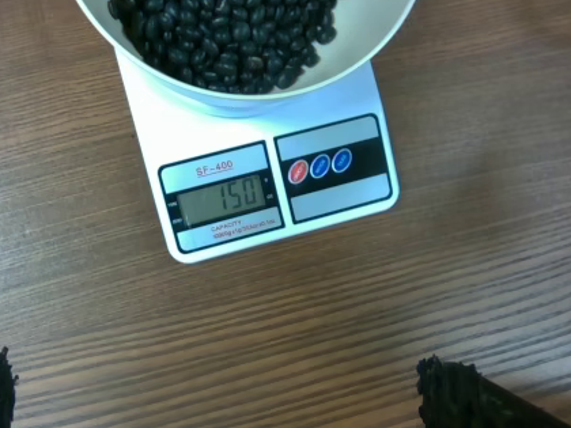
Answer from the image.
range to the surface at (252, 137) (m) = 0.27
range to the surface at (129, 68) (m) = 0.26
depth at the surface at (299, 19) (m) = 0.25
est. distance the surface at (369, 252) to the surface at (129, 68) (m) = 0.19
